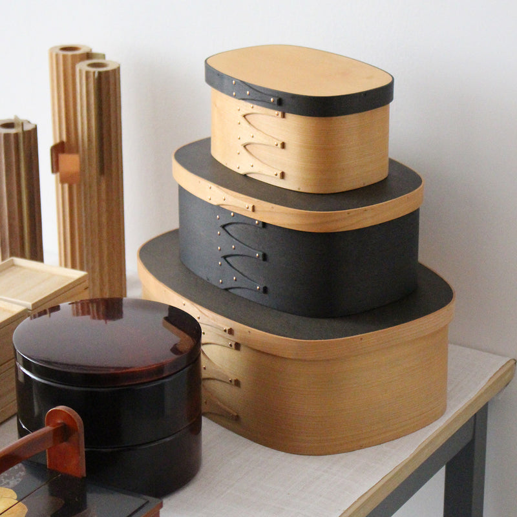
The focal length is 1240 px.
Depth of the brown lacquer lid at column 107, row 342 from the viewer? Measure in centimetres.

96.4 cm.

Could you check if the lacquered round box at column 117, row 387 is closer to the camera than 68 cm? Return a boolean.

False

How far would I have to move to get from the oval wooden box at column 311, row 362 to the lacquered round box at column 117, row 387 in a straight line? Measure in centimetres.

17.2 cm.

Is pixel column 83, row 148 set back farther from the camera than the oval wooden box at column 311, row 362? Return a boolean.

True

